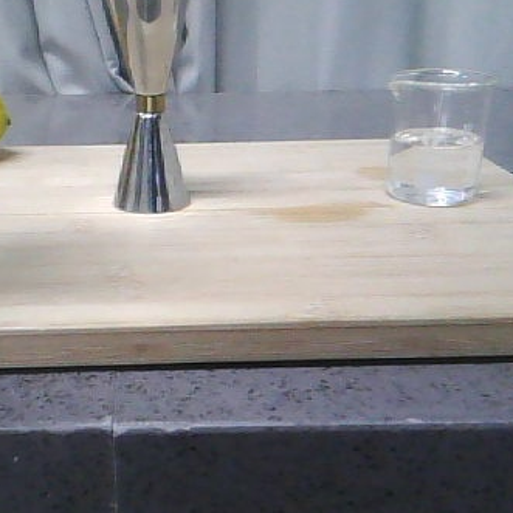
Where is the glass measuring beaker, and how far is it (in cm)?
(431, 163), 37.3 cm
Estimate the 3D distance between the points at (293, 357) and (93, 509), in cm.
8.7
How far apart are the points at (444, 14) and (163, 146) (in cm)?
58.6
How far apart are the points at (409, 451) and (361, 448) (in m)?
0.02
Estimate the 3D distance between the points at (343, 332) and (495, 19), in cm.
68.1
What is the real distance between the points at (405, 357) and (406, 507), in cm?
5.2
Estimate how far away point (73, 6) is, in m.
0.77
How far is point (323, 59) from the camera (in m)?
0.83
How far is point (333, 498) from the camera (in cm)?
25.3
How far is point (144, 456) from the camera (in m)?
0.25
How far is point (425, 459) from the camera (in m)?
0.25
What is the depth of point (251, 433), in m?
0.24
